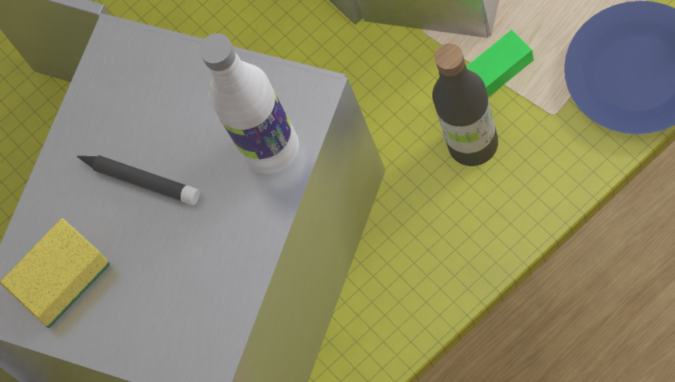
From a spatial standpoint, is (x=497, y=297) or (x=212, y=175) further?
(x=497, y=297)

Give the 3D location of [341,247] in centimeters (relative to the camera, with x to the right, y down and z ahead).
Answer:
(0.4, 6.4, 190.6)

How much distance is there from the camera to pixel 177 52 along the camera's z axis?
1.816 m

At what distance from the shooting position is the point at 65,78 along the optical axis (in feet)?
6.925

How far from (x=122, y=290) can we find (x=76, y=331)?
6.2cm

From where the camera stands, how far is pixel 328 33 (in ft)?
6.827

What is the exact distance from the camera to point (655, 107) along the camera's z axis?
1959 millimetres

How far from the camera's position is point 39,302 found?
66.70 inches

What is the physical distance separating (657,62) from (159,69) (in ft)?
1.929

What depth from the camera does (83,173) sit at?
178.2 cm

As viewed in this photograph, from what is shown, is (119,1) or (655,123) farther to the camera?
(119,1)

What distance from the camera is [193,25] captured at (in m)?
2.120

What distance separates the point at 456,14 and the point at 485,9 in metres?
0.039

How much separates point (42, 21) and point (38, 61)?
0.153m

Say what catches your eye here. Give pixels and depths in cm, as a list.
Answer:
- sponge (55,273): 170.3 cm
- plate (625,67): 198.5 cm

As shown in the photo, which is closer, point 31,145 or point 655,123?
point 655,123

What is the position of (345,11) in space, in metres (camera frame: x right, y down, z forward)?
(0.009, -0.218, 2.062)

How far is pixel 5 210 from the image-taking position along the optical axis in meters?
2.072
